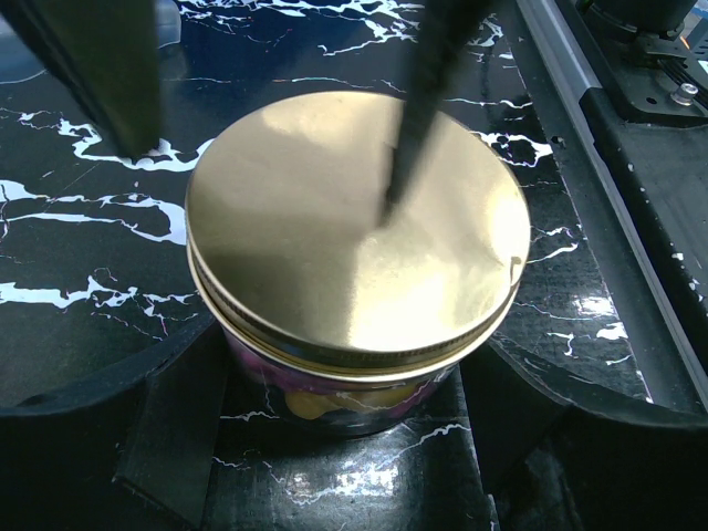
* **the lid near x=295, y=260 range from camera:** 0.09 m
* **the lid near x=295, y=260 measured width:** 0.08 m
